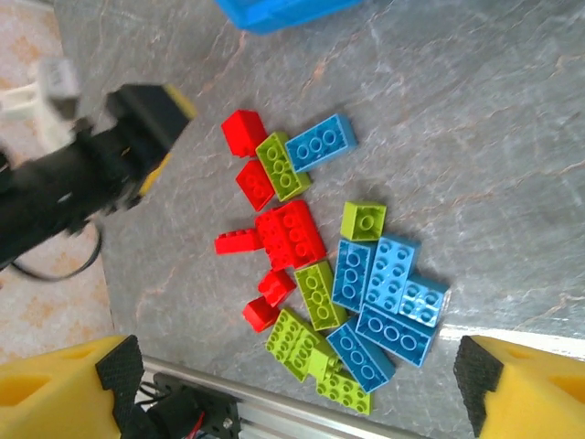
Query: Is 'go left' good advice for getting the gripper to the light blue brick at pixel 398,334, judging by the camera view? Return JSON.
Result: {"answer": "no"}
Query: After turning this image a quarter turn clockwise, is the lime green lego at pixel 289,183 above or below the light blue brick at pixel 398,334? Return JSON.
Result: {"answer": "above"}
